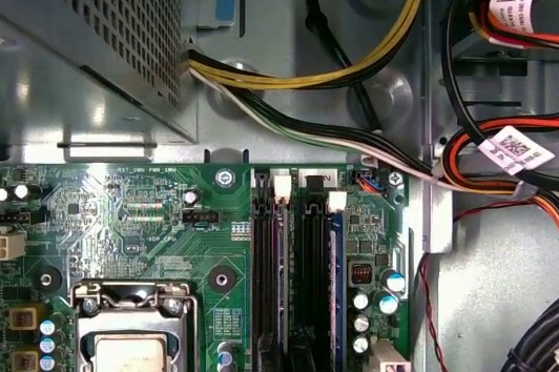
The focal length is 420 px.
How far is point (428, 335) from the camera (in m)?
0.188
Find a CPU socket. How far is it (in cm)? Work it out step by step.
Location: (138, 343)
Endpoints: (76, 353), (198, 347)
Size in pixels = √((198 − 76)² + (353 − 347)²) = 122 px
Actual size ≈ 5.0 cm
Depth = focal length × actual size / size in pixels = 420 × 5.0 / 122 = 17.2 cm
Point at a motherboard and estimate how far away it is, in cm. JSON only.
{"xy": [94, 286], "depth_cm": 17.5}
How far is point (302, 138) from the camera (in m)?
0.176
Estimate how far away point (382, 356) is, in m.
0.160
